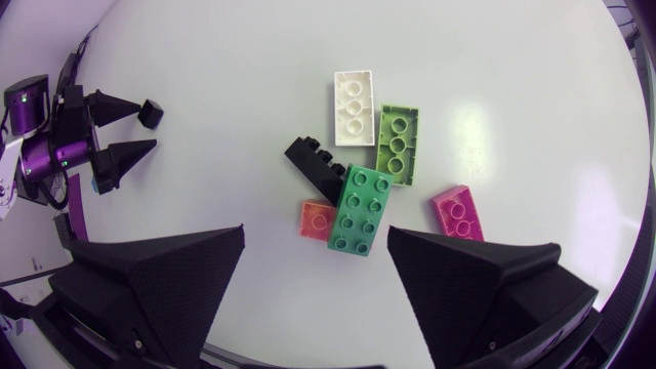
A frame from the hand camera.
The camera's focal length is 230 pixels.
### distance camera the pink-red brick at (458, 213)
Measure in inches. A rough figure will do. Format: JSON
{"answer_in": 6}

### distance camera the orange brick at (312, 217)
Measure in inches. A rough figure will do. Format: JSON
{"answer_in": 8}

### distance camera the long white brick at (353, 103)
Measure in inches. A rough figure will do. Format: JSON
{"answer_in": 7}

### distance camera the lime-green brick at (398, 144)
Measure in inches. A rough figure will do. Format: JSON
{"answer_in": 7}

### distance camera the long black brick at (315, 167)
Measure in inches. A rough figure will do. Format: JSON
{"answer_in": 7}

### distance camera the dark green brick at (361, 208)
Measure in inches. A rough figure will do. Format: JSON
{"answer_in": 6}

